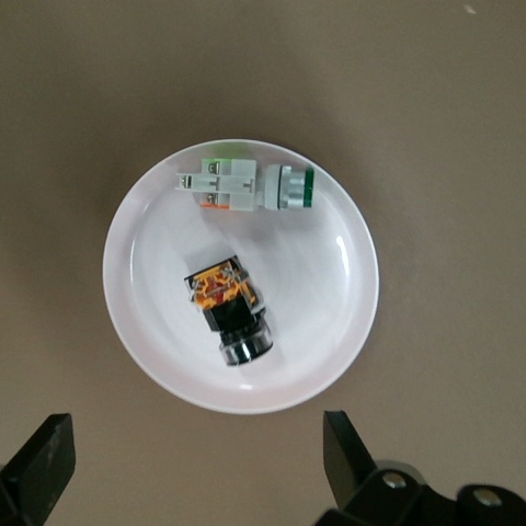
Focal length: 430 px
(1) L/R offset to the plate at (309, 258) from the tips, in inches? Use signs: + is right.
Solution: +2.6
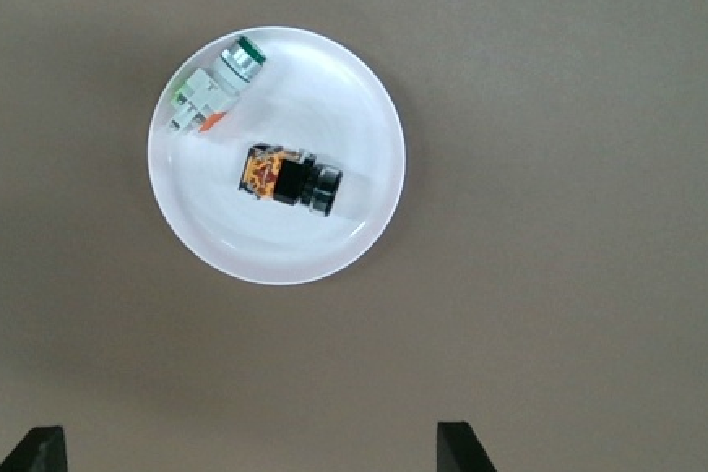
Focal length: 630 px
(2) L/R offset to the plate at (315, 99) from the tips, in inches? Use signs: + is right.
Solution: +1.2
